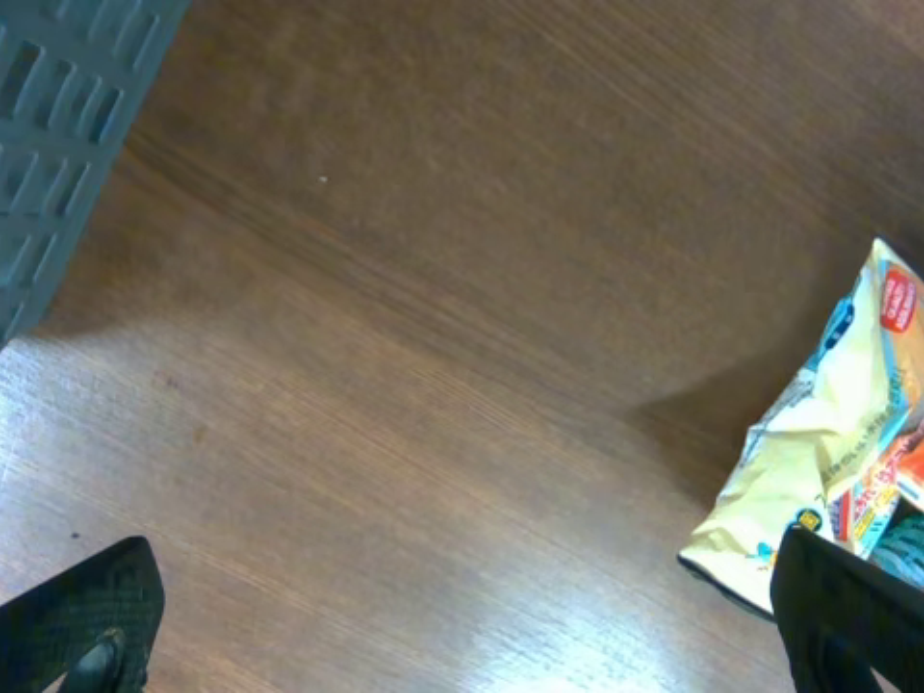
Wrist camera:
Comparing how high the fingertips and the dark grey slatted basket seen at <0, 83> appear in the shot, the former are lower.
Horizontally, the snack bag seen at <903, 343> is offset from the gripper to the right.
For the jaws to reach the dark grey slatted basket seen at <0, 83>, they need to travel 150 millimetres to the left, 61 millimetres up and 144 millimetres forward.
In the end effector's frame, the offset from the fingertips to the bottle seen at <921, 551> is 256 millimetres to the right, 187 millimetres down and 195 millimetres forward.
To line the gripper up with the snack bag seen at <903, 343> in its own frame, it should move 211 millimetres to the right and 59 millimetres down.
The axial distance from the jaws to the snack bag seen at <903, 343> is 201 millimetres.
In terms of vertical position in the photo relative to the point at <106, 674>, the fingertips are further up.
